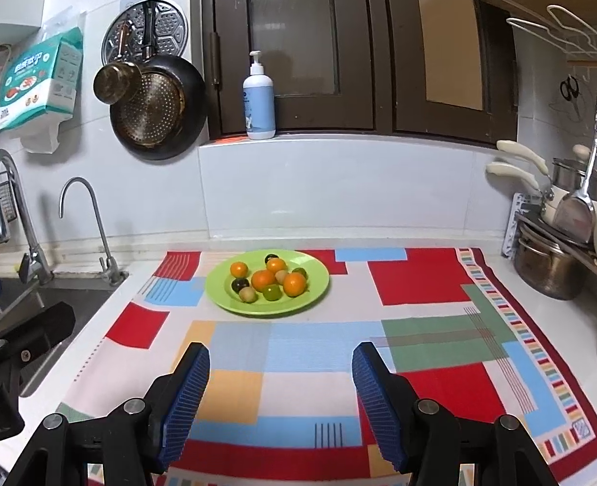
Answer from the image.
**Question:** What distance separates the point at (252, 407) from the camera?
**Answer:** 0.292m.

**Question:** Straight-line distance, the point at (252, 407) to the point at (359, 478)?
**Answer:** 0.143m.

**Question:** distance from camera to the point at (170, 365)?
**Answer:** 0.347m.

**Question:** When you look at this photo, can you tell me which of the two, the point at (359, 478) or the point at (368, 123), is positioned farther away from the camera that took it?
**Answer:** The point at (368, 123).

